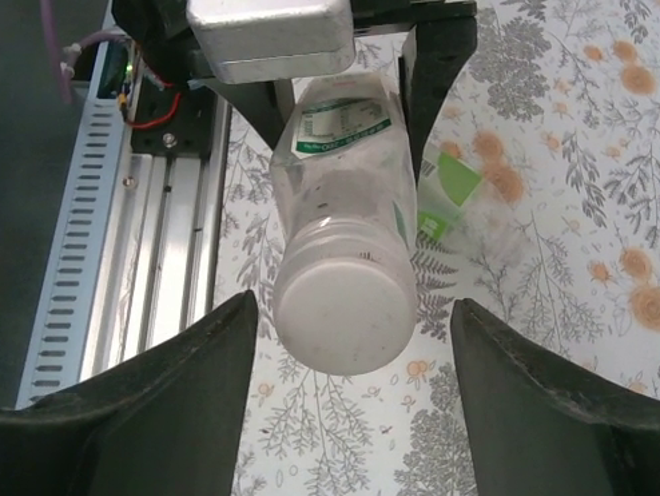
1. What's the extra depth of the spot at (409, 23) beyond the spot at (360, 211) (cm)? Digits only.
2.5
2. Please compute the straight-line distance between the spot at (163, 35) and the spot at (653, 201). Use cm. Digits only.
46.8
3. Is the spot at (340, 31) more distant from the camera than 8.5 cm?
Yes
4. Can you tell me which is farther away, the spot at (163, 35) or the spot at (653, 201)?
spot at (653, 201)
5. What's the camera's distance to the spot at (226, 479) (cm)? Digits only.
11.8
